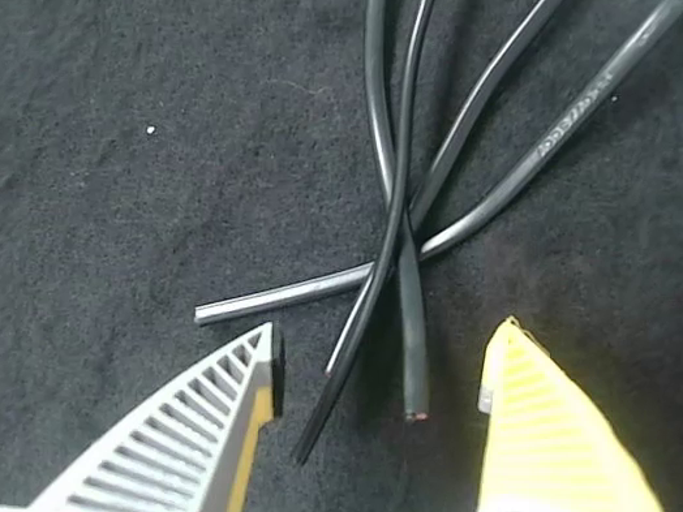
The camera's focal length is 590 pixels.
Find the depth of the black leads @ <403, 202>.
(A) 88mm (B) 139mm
B
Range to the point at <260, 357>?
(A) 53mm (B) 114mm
B
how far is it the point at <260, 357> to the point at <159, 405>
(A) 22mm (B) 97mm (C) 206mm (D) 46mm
A
